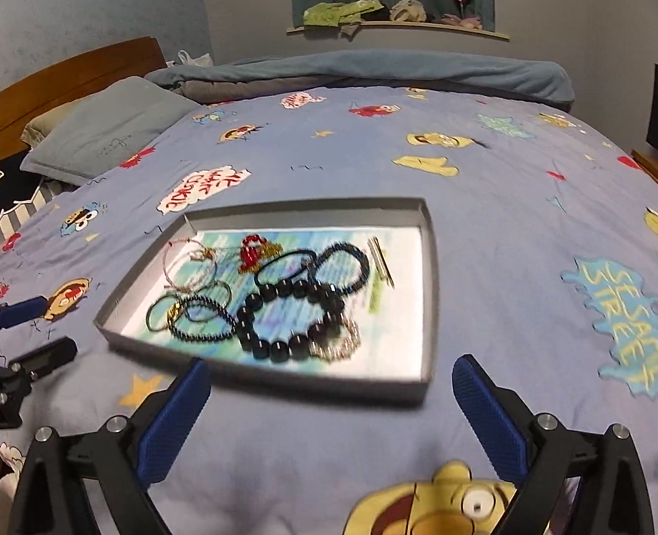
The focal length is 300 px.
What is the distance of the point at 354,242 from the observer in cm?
29.4

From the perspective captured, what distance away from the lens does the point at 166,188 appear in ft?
1.622

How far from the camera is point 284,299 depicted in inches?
9.98

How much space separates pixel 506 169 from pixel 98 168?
0.966 m

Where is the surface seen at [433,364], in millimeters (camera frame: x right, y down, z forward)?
(56, 51, 148)

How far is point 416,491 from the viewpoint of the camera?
0.429ft

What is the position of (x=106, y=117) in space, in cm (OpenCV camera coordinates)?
(-78.3, -53.8, 74.9)

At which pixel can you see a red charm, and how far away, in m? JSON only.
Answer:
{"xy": [254, 250], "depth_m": 0.303}

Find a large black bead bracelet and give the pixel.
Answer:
(284, 319)

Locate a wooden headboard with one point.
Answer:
(39,94)

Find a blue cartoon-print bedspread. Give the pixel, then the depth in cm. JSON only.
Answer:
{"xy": [528, 201], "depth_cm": 31.9}

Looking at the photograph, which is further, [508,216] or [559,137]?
[559,137]

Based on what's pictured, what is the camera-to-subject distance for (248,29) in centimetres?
173.8

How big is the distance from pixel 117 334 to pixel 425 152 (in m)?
0.491

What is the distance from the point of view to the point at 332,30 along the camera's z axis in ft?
5.526

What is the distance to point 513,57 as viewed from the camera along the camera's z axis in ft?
4.820

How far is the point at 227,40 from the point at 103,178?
6.633ft

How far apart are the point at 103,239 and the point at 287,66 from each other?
983 millimetres

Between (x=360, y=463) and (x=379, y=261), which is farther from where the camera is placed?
(x=379, y=261)

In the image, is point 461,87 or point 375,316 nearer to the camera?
point 375,316

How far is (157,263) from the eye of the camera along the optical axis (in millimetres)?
313

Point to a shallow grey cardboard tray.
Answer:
(426,299)
